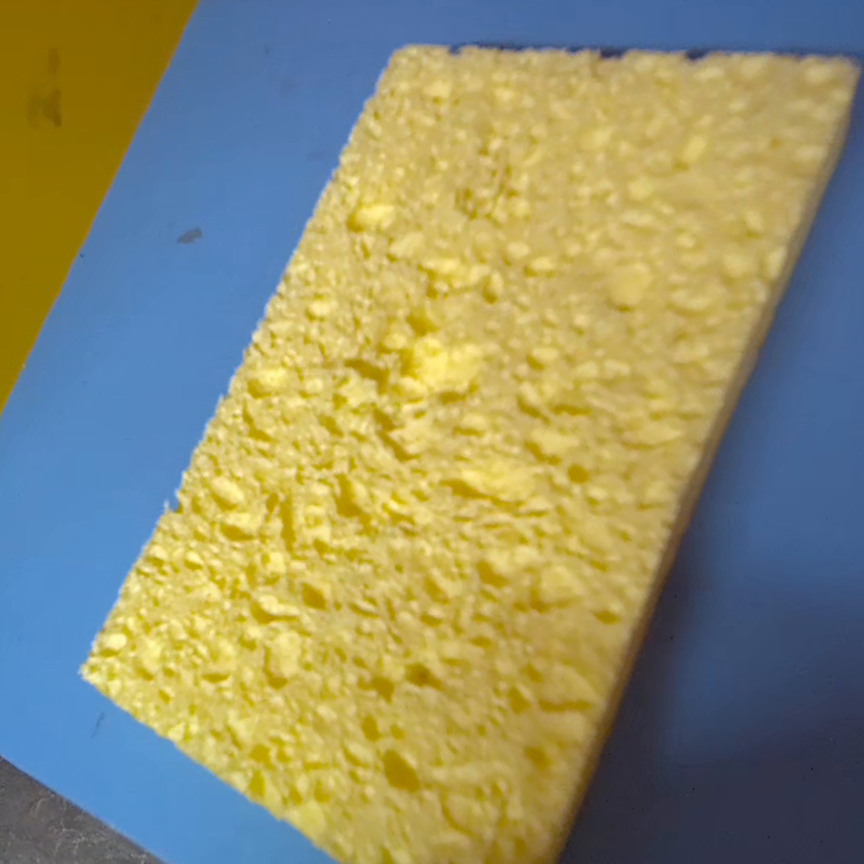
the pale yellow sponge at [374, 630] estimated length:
119 mm.
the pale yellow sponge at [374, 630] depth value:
101 mm.
